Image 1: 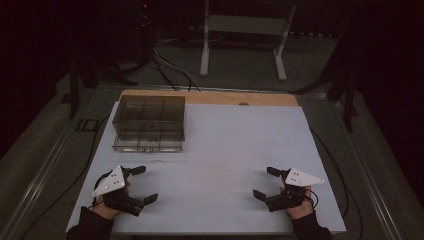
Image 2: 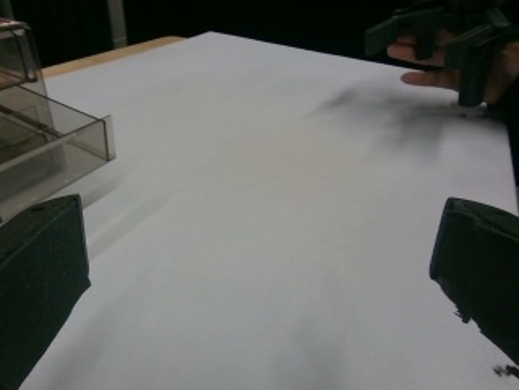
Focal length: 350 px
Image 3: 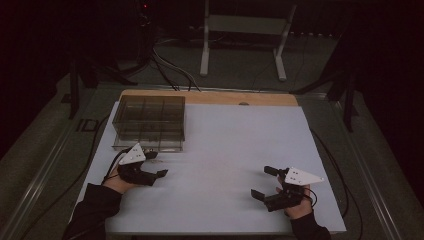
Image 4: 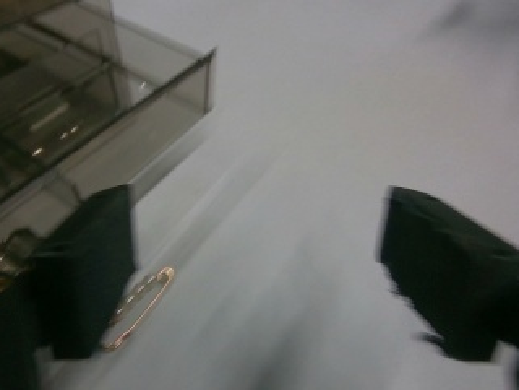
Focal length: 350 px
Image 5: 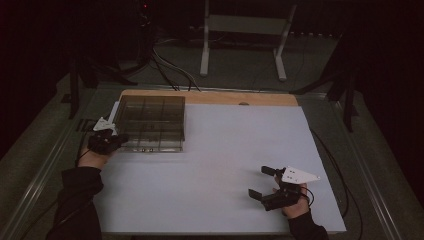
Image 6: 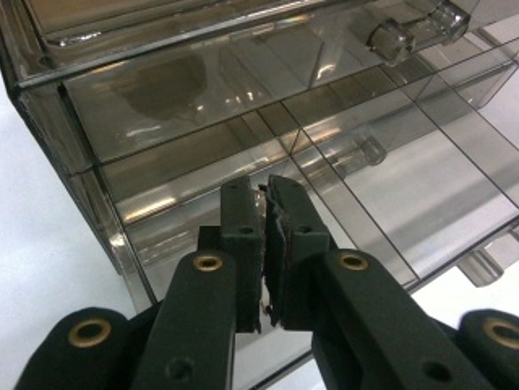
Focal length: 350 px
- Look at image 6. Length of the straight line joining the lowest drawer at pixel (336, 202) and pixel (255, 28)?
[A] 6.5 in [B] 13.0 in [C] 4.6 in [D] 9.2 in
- [C]
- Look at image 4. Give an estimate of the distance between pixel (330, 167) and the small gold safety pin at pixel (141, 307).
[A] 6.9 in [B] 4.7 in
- [B]
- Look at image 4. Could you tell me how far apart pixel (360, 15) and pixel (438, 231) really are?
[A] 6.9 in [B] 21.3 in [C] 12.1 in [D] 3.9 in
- [C]
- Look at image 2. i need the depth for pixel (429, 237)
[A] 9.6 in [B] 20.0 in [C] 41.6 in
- [A]
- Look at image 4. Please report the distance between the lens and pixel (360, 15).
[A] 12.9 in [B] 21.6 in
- [A]
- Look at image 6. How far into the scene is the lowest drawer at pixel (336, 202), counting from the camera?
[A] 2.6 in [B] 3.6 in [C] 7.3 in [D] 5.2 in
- [C]
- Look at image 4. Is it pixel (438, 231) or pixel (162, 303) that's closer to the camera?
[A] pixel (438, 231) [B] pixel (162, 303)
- [A]
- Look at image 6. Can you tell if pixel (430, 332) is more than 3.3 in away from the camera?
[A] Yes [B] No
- [B]
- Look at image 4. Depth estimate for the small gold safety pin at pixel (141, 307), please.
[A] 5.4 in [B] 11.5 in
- [A]
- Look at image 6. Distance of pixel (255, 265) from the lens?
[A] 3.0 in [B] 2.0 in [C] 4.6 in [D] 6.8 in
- [A]
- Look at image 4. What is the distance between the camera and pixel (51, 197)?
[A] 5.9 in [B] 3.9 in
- [B]
